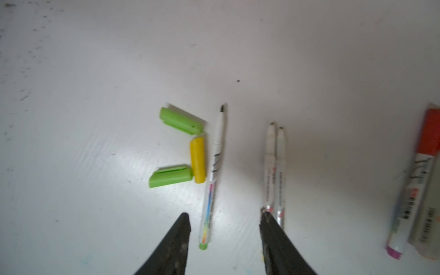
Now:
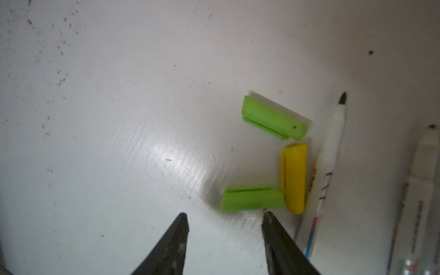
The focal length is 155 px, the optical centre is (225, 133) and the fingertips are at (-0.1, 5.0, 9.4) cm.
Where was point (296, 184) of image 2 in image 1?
[198, 163]
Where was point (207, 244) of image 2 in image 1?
[144, 215]
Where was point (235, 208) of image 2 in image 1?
[161, 184]
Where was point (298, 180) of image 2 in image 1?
[199, 161]
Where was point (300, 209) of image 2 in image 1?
[201, 180]
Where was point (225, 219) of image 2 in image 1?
[155, 194]
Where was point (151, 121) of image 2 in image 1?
[99, 126]
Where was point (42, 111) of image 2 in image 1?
[6, 121]
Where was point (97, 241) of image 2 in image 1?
[52, 226]
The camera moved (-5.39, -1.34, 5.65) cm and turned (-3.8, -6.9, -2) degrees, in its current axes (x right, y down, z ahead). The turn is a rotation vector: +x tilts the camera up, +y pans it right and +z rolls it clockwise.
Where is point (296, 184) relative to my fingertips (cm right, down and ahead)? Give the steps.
Match in image 1: (198, 163)
Lens distortion: small
With the camera's turn undone = (198, 163) rotated by (3.8, 6.9, 2) degrees = (216, 151)
Disparity in x = 216 - 296 = -80 px
Pixels from centre = 216 - 225 = -9 px
Depth = (focal length * move right - pixels from centre * move ahead) / disparity = (155 * (-5.39) - (-9) * 5.65) / (-80) = (-835.45 - (-50.85)) / (-80) = -784.6 / (-80) = 9.8 cm
Right of the camera ≈ 4.5 cm
Down from the camera ≈ 3.0 cm
Offset = (right, down, depth) - fingertips = (4.5, 3.0, 9.8) - (-0.1, 5.0, 9.4) = (4.6, -2.0, 0.4) cm
Between the fingers? maybe
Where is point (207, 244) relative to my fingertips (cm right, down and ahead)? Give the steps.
Match in image 1: (144, 215)
Lens distortion: small
With the camera's turn undone = (144, 215) rotated by (3.8, 6.9, 2) degrees = (166, 196)
Disparity in y = 196 - 244 = -48 px
Pixels from centre = 196 - 133 = 63 px
Depth = (focal length * move down - pixels from centre * move ahead) / disparity = (155 * (-1.34) - 63 * 5.65) / (-48) = (-207.7 - 355.95) / (-48) = -563.65 / (-48) = 11.7 cm
Right of the camera ≈ -1.4 cm
Down from the camera ≈ 7.8 cm
Offset = (right, down, depth) - fingertips = (-1.4, 7.8, 11.7) - (-0.1, 5.0, 9.4) = (-1.3, 2.8, 2.3) cm
Between the fingers? no
